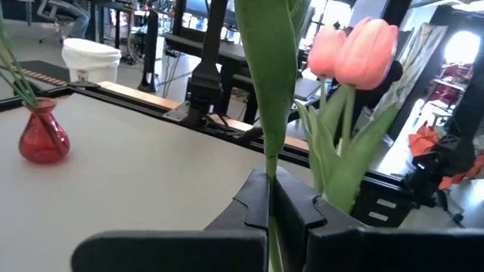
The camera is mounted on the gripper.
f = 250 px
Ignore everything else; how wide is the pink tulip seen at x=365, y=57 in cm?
3.1 cm
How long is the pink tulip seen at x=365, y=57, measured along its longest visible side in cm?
4.5 cm
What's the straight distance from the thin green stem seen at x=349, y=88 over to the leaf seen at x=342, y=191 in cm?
7.1 cm
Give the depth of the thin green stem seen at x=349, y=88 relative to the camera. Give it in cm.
16.9 cm
